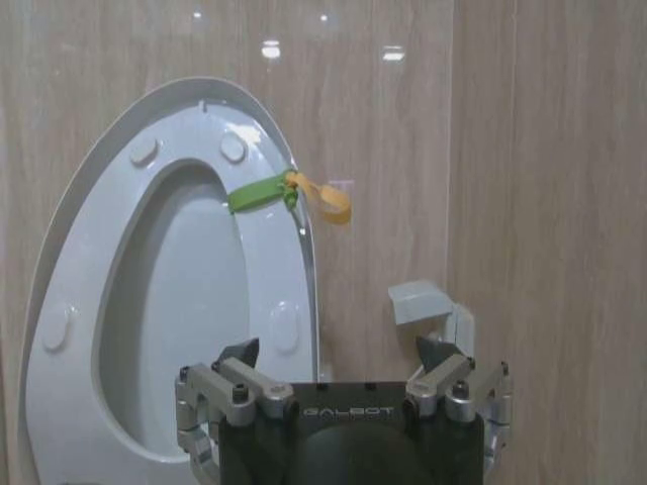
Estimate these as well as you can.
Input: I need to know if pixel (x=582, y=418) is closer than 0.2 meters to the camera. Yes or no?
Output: No.
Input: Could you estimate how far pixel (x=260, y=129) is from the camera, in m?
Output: 0.476 meters.
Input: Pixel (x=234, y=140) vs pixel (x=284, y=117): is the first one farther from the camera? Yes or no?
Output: No.
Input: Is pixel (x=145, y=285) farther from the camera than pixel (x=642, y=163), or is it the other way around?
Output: Pixel (x=145, y=285).
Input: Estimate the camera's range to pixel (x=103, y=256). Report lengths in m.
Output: 0.436 meters.
